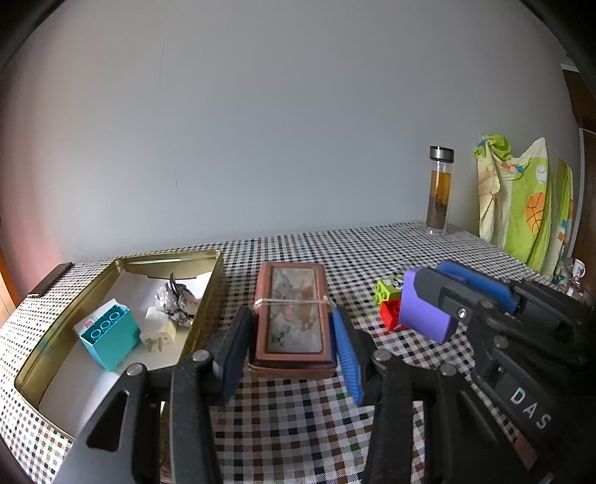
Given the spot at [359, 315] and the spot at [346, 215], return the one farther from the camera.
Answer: spot at [346, 215]
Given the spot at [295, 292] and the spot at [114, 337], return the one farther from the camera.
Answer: spot at [114, 337]
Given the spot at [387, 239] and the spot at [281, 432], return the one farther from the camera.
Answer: spot at [387, 239]
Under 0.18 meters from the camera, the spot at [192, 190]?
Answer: No.
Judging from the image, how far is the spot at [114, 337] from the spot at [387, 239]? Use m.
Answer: 0.491
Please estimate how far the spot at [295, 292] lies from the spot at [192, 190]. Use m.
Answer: 0.399
